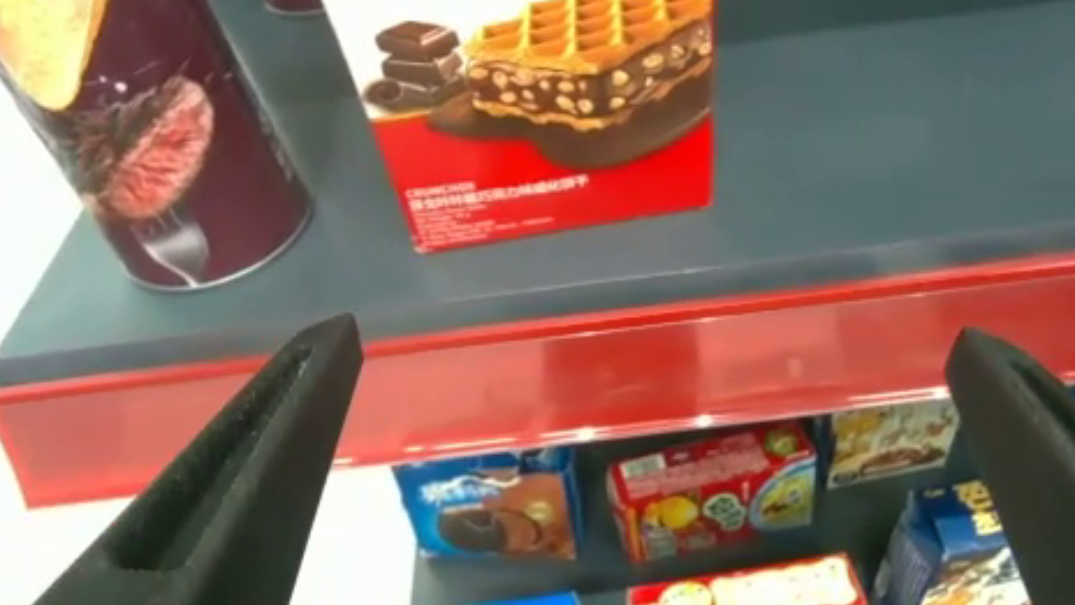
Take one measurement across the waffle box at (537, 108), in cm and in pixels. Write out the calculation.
Actual size ≈ 9.1 cm
Endpoints: (364, 108), (710, 108)
Size in the image = 710 - 364 = 346 px
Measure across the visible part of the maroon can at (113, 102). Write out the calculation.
Actual size ≈ 5.5 cm
Endpoints: (49, 145), (221, 31)
Size in the image = √((221 - 49)² + (145 - 31)²) = 206 px
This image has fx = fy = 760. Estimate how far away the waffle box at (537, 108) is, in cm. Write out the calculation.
Depth = focal length × actual size / size in the image = 760 × 9.1 / 346 = 20.0 cm
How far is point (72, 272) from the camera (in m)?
0.248
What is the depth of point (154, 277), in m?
0.229
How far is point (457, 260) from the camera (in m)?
0.224
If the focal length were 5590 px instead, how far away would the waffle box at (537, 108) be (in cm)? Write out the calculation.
Depth = focal length × actual size / size in the image = 5590 × 9.1 / 346 = 147.0 cm
